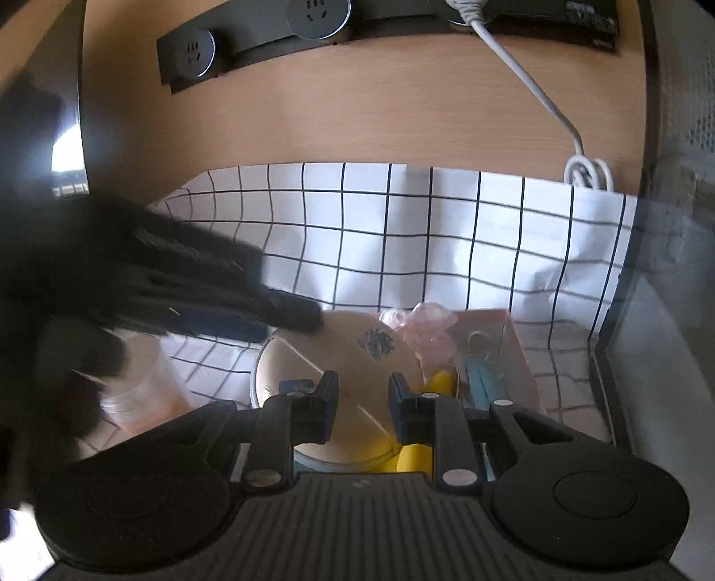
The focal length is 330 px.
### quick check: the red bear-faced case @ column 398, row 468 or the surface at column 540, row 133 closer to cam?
I don't see the red bear-faced case anywhere in the frame.

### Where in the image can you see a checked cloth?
column 447, row 233

